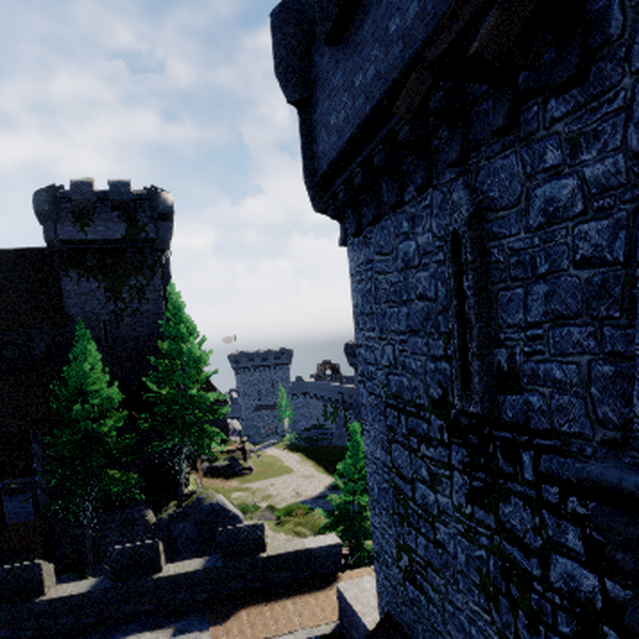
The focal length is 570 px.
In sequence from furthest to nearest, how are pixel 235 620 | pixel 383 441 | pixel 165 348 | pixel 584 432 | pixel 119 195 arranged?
1. pixel 119 195
2. pixel 165 348
3. pixel 235 620
4. pixel 383 441
5. pixel 584 432

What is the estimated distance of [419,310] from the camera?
327 inches

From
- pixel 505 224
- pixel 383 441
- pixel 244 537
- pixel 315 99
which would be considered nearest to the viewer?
pixel 505 224

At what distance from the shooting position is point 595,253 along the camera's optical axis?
470cm

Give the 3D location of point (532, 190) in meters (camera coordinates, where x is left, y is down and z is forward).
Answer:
(-2.08, -1.22, 5.54)

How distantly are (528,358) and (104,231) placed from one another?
37520 mm

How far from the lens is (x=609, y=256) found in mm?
4531

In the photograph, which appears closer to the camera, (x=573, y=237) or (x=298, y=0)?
(x=573, y=237)

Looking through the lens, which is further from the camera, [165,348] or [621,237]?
[165,348]

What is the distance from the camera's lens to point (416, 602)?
29.7 ft

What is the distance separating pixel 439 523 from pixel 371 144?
5.73m

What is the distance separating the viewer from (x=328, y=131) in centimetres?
1087

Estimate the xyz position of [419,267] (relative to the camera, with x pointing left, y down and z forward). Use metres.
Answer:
(-1.47, -0.70, 8.22)

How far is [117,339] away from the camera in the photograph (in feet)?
130

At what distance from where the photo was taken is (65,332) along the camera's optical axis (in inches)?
1530

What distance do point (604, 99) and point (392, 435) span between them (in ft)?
21.1

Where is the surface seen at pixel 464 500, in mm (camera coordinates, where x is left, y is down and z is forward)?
(-1942, 2406, 7180)

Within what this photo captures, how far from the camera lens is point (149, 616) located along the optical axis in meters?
15.8

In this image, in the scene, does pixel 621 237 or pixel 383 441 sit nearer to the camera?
pixel 621 237

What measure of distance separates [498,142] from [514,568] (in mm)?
4678

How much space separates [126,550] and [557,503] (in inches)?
560

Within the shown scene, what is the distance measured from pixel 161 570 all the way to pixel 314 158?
1215cm

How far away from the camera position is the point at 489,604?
6635 millimetres
